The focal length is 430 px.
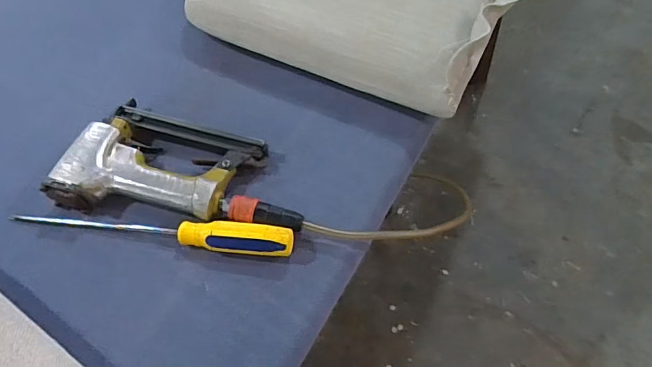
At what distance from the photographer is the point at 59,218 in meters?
0.458

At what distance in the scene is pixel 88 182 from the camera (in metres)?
0.431

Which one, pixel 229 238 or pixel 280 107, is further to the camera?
pixel 280 107

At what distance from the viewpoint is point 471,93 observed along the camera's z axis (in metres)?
1.483

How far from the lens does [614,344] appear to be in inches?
42.12

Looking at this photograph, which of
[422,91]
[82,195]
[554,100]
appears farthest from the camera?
[554,100]

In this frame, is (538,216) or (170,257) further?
(538,216)

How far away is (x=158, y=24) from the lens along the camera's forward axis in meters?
0.580

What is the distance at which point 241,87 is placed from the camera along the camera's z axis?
1.792ft

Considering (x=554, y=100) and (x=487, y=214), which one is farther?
(x=554, y=100)

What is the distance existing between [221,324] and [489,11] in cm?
46.6

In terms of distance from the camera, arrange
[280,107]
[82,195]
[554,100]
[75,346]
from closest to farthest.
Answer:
[75,346], [82,195], [280,107], [554,100]

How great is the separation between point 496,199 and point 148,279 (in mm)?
1045

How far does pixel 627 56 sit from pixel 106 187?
67.86 inches

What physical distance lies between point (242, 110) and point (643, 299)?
3.827ft

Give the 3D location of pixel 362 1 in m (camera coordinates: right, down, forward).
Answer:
(0.043, -0.216, 0.514)

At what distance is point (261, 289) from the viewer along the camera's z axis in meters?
0.418

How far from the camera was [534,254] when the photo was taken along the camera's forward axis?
117.9 cm

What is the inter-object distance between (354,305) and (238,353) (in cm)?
86.2

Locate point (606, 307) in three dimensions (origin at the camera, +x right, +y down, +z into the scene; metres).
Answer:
(0.723, 0.320, 1.112)

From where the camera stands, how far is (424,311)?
1.117 m

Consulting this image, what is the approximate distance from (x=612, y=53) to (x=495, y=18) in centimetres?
129.7

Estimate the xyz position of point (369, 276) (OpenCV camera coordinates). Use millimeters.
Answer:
(125, 263, 1222)
